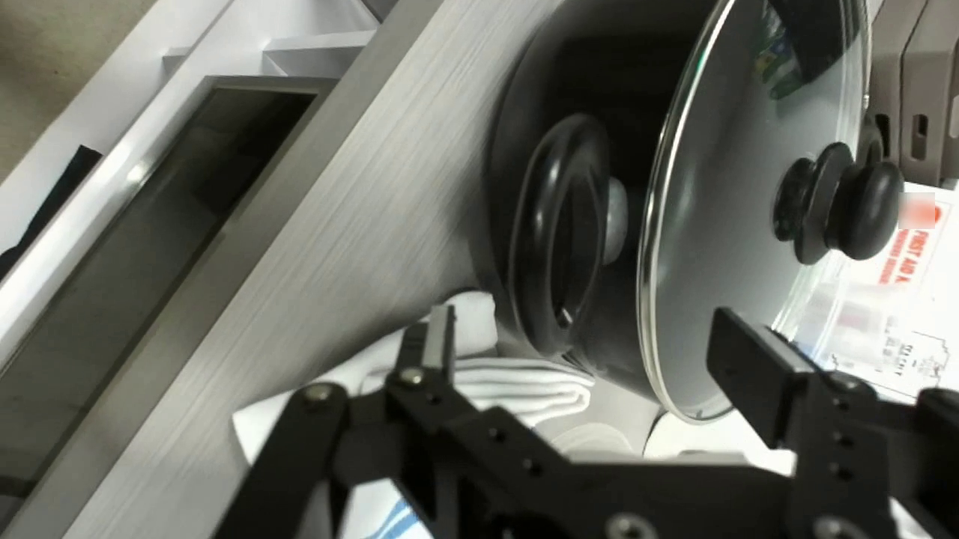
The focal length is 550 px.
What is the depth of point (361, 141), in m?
0.240
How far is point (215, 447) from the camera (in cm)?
22.8
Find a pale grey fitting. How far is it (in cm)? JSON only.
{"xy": [615, 221], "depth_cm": 22.5}
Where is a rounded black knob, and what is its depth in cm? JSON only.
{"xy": [842, 203], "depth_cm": 24.9}
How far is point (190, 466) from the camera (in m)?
0.223
